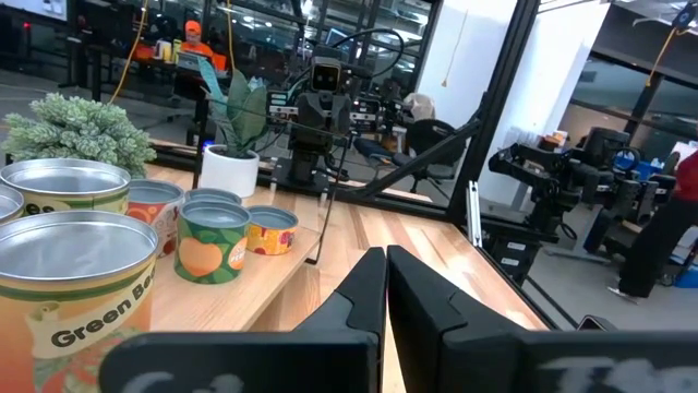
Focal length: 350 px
| real distance the spot at pixel (179, 284) to the spot at pixel (460, 277) | 0.4 meters |
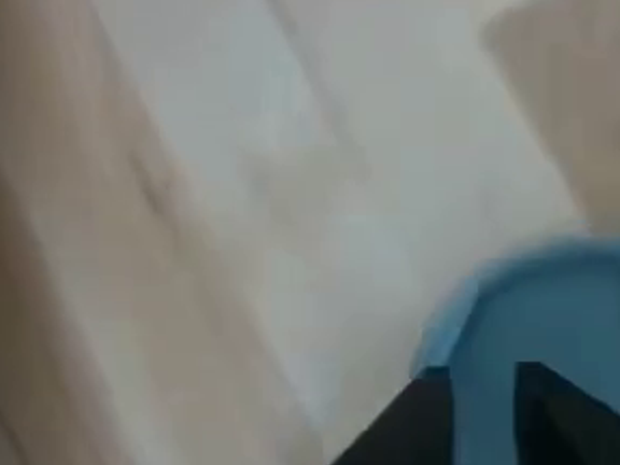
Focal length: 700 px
| real distance the spot at pixel (547, 360) to the spot at pixel (268, 119) | 0.1 meters |
